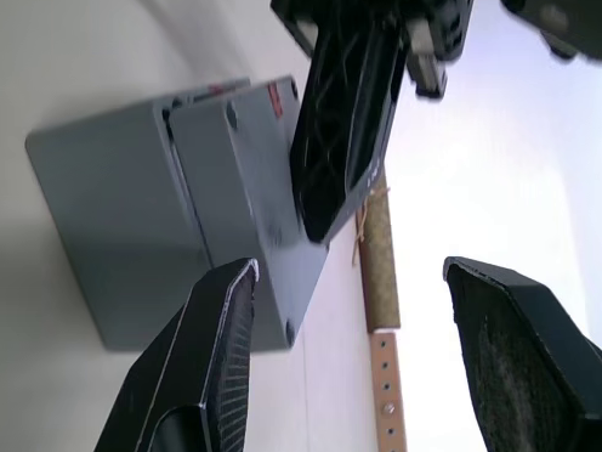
Looking through the camera, point (368, 50) is about 14 cm away.
Point (112, 428) sits 6 cm from the camera.
From point (217, 288) to point (18, 275) it is 6 cm.
